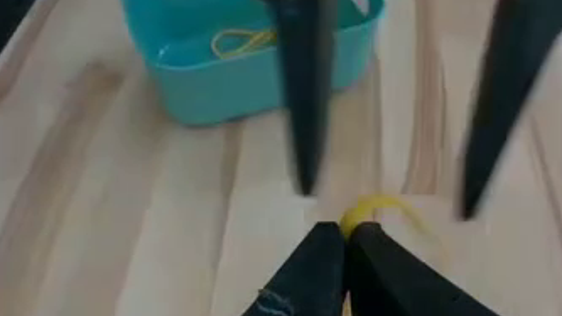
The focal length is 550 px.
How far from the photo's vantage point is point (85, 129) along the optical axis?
353 millimetres

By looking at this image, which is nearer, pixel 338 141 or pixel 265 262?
pixel 265 262

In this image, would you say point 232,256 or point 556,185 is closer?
point 232,256

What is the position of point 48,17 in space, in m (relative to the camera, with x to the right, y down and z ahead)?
(-0.179, -0.108, 0.429)

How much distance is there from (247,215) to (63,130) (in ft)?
0.447

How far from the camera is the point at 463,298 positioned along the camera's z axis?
0.239 feet

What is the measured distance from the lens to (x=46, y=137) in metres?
0.349

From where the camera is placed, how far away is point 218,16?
40.0 centimetres

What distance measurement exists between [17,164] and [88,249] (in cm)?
8.0

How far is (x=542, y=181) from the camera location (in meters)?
0.321

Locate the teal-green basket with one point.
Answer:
(245, 44)

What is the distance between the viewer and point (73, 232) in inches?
12.02

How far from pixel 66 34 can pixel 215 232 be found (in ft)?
0.699

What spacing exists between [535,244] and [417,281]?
0.818 ft

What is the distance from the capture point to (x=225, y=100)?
1.094 feet

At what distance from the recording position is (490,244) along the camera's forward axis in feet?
0.968

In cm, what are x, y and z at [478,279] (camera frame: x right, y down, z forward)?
(10.3, 6.3, 28.2)

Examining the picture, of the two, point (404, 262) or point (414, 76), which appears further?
point (414, 76)
